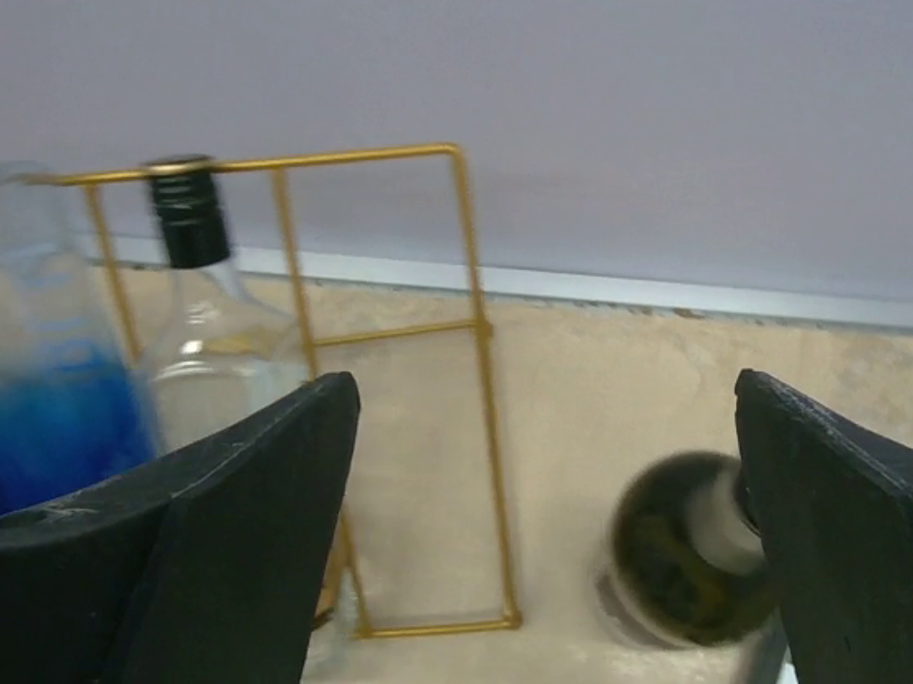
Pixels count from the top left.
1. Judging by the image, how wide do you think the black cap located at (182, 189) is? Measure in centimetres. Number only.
2.6
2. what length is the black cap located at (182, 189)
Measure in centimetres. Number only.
4.8
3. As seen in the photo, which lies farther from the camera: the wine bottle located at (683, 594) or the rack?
rack
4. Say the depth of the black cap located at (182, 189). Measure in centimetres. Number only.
29.9
